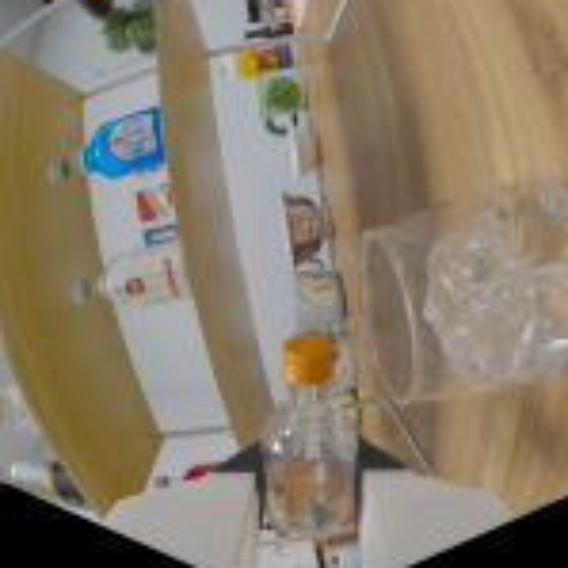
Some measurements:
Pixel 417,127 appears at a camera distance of one hundred ninety-eight millimetres.
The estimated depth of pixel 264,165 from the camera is one thousand nine hundred twenty-two millimetres.
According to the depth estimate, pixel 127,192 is one thousand nine hundred three millimetres from the camera.
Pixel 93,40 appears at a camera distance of one hundred forty-two millimetres.
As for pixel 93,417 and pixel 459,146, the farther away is pixel 93,417.
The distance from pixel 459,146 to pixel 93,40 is two hundred forty millimetres.
